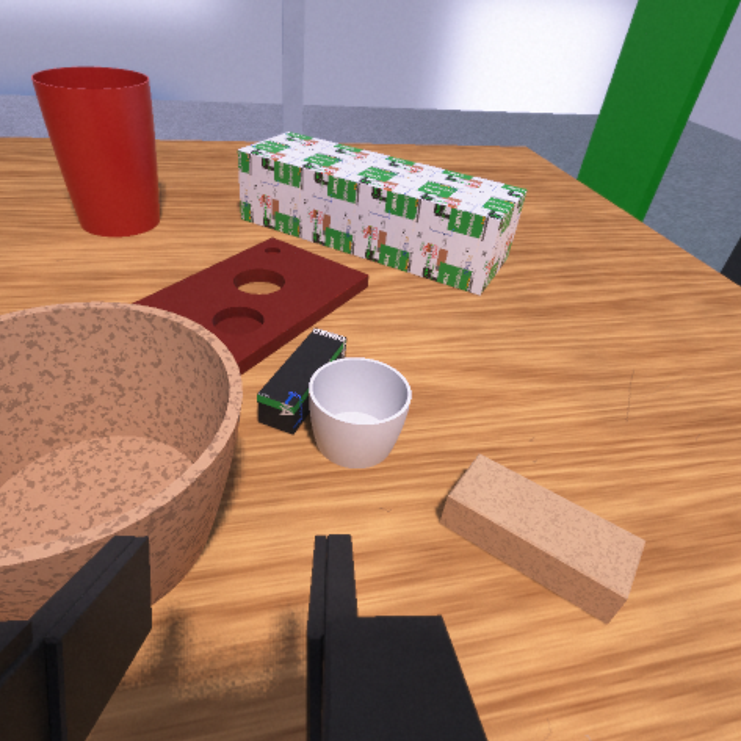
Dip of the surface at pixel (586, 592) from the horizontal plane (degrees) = 90 degrees
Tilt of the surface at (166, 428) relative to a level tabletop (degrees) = 75 degrees
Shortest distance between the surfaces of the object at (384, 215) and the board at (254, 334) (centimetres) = 3.1 cm
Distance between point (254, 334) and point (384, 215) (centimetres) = 15.5 cm
